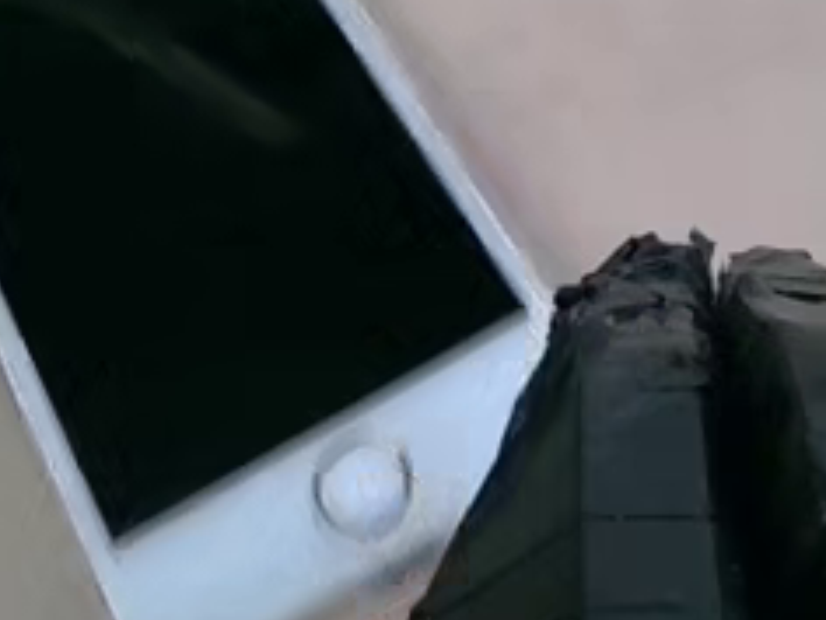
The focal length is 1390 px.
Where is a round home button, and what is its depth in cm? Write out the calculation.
Location: (358, 488)
Opposite edges: (364, 446), (364, 541)
Size in the image = 541 - 446 = 95 px
Physical size ≈ 1.0 cm
Distance from the camera = focal length * physical size / size in the image = 1390 * 1.0 / 95 = 14.6 cm
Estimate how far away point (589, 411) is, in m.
0.072
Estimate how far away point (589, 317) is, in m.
0.084
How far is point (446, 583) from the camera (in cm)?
6.9
